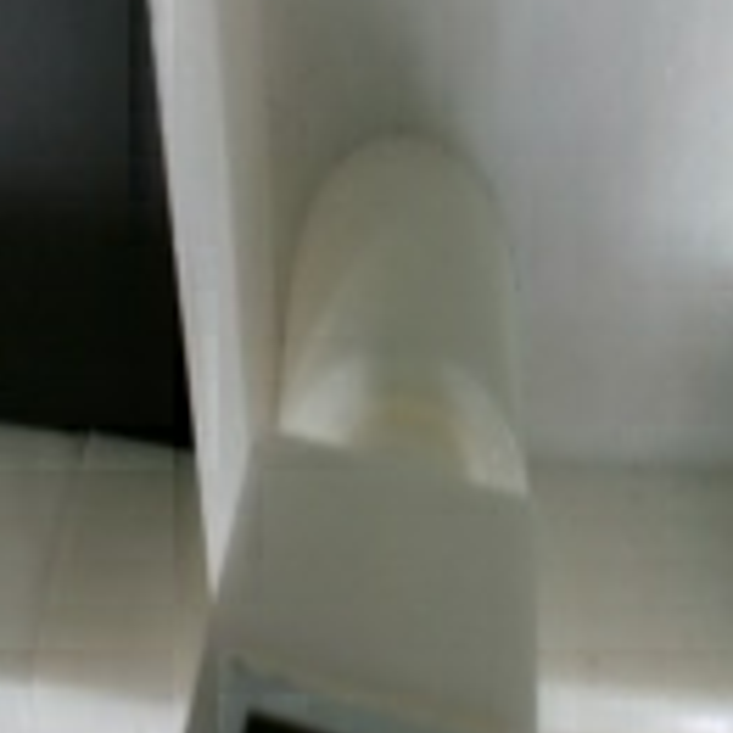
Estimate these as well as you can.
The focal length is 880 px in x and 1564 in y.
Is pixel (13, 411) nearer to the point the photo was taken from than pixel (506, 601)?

no

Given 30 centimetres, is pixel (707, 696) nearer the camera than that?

yes

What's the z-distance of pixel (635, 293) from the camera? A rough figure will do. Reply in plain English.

The depth at pixel (635, 293) is 14 centimetres.

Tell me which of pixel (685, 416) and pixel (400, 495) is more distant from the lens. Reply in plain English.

Seen from the camera, of pixel (685, 416) and pixel (400, 495) the further one is pixel (685, 416).

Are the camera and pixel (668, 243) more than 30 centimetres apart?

no

